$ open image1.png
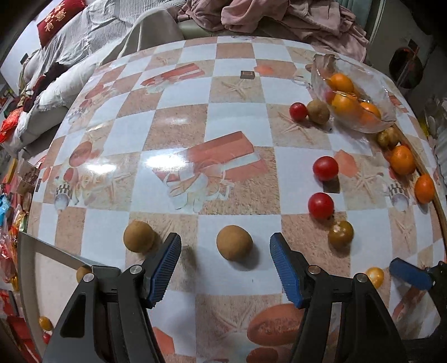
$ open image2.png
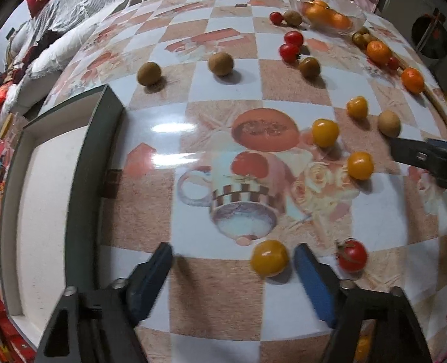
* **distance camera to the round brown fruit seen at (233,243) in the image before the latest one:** 109 millimetres
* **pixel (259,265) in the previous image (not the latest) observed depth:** 121 millimetres
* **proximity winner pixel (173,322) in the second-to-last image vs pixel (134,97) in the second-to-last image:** pixel (173,322) in the second-to-last image
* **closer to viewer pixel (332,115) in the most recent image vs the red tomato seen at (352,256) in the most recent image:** the red tomato seen at (352,256) in the most recent image
